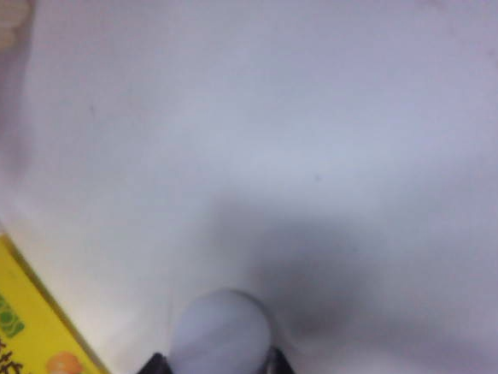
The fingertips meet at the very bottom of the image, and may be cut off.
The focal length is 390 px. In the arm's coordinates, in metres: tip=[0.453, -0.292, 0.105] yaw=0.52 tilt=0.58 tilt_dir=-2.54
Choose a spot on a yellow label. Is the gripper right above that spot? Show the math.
Yellow label: pixel (20, 342)
Going straight down, the gripper lands at: (219, 362)
Error right in the image ≈ -0.086 m
Error up in the image ≈ -0.040 m (measured in the arm's xy plane; from this camera angle, the point appears above the landing spot)
Image right, in the arm's axes = (cos(yaw), sin(yaw)) = (cos(0.52), sin(0.52)) = (0.868, 0.497)
Image up, in the arm's axes = (-sin(yaw), cos(yaw)) = (-0.497, 0.868)
Move = error right × image right + error up × image up = -0.086 × (0.868, 0.497) + (-0.040) × (-0.497, 0.868) = (-0.055, -0.077) m
Goal = tip + move = (0.453, -0.292) + (-0.055, -0.077) = (0.398, -0.369) m
Distance to move = √((-0.055)² + (-0.077)²) = 0.095 m
Lined up (within 0.02 m)? 0.095 ≥ 0.02, so no
